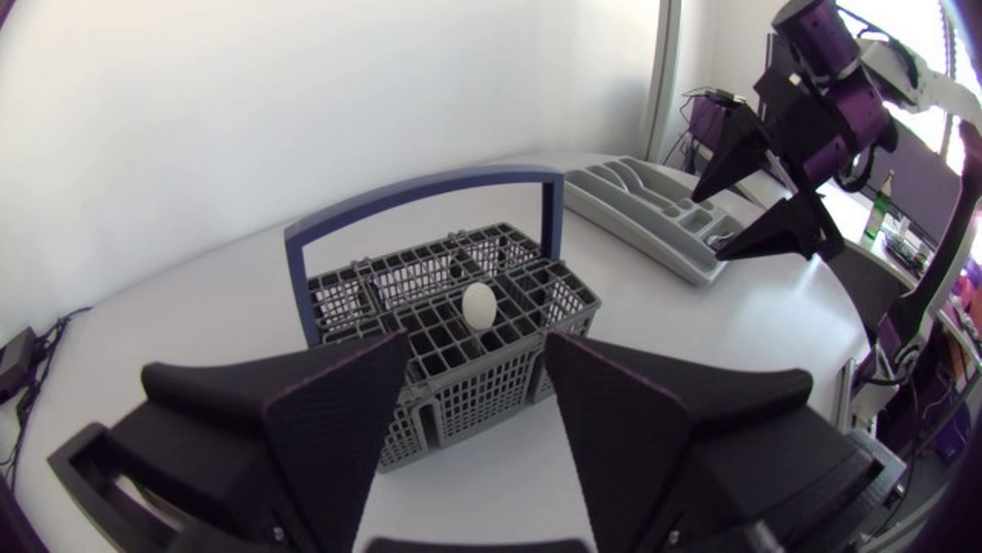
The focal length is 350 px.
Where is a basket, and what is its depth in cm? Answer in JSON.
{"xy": [476, 370], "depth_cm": 22.3}
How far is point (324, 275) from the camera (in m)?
0.289
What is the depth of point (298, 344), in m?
0.366
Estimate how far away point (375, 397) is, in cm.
8.1
